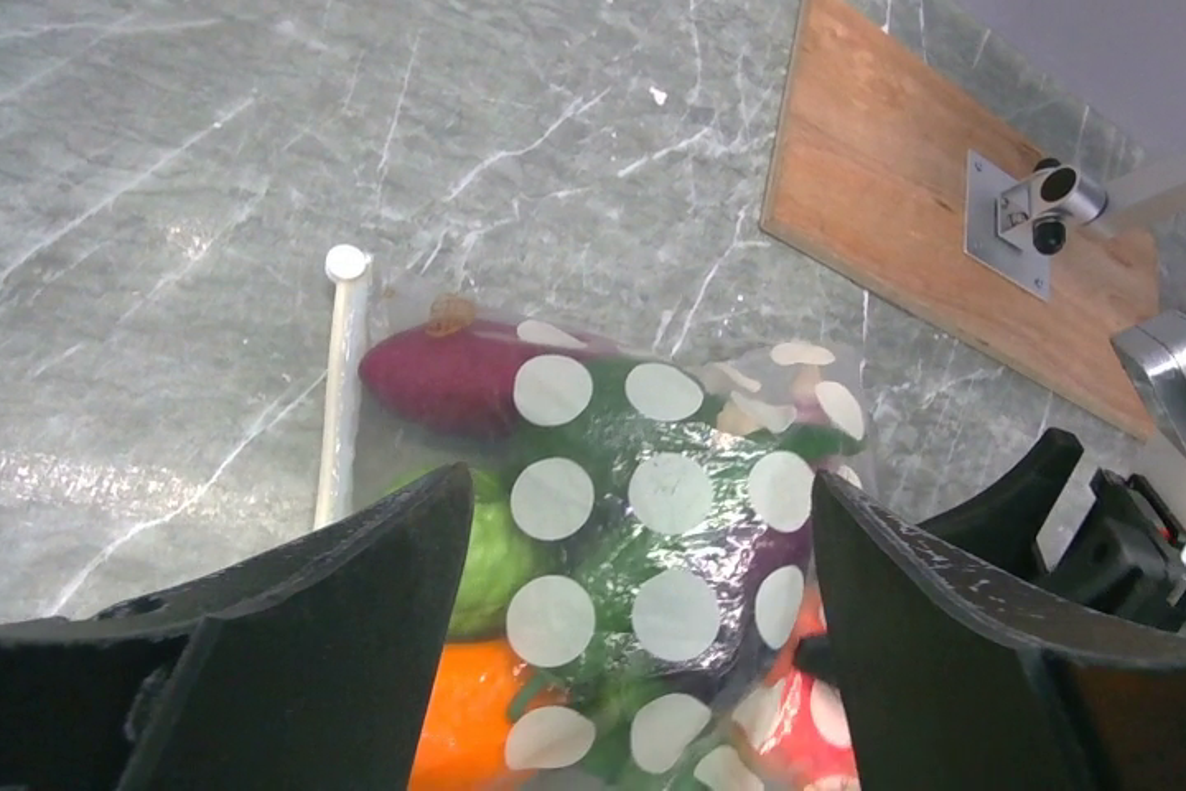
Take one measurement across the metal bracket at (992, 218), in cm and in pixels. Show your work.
Real span ≈ 11.1 cm
Edge pixels: (968, 156), (1018, 285)
Apparent span = √((1018 - 968)² + (285 - 156)²) = 138 px
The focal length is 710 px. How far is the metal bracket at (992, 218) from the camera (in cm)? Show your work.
Distance = focal length × real span / apparent span = 710 × 11.1 / 138 = 57.1 cm
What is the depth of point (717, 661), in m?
0.24
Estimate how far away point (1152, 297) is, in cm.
66.6
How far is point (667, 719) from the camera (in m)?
0.24
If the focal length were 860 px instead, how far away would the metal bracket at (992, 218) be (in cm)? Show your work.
Distance = focal length × real span / apparent span = 860 × 11.1 / 138 = 69.2 cm
